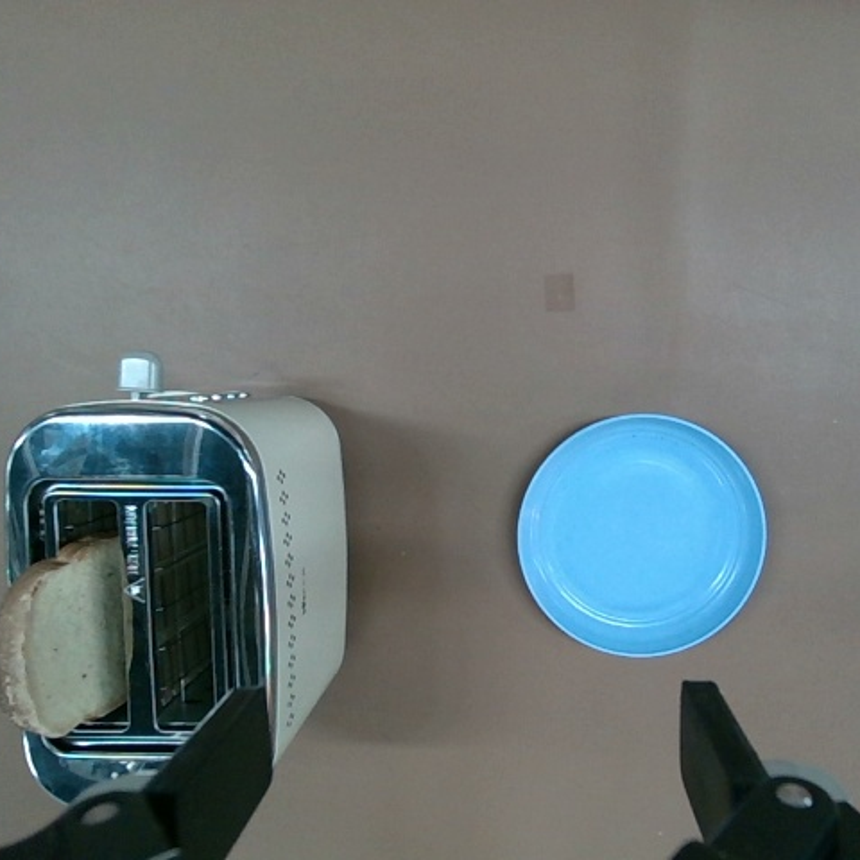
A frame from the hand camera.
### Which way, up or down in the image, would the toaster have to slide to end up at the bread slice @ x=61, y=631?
down

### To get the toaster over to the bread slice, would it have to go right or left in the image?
left

